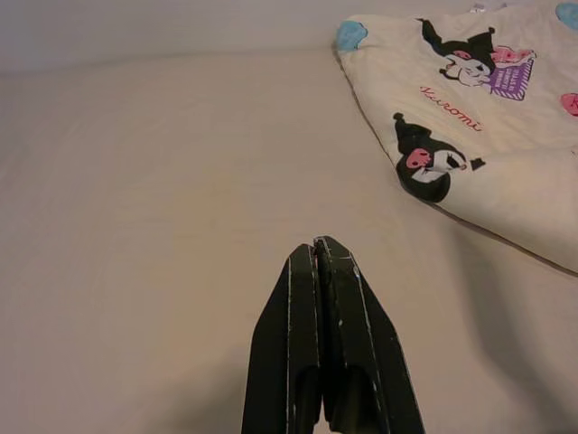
Give me the range from the camera to the spot at (113, 402). Answer in cm. Number only. -> 40.0
Distance of the spot at (472, 262) from the lens? Answer in cm. Number only. -> 52.2
Give the depth of the spot at (509, 95) relative to the camera. Answer in cm. Number only. -> 75.2
Give an estimate of the distance between the spot at (296, 77) and the spot at (472, 262). Answer in cm. Number only. -> 54.7
How much farther from the camera is the spot at (296, 77) than the spot at (413, 102)? Answer in cm. Number only. -> 15.3
How far is the spot at (364, 127) from the spot at (113, 402)? Answer in cm. Number only. -> 58.6
